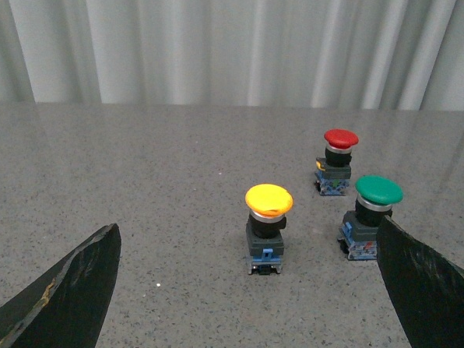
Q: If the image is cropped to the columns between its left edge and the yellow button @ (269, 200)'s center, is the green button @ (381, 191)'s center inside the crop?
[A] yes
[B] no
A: B
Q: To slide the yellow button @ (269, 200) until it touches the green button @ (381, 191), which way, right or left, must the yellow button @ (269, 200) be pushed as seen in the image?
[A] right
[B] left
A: A
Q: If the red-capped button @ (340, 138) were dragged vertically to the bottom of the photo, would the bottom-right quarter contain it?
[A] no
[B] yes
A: B
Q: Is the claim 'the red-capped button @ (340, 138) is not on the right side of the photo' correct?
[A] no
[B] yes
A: A
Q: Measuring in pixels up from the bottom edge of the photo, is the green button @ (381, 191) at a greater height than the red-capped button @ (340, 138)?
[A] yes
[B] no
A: B
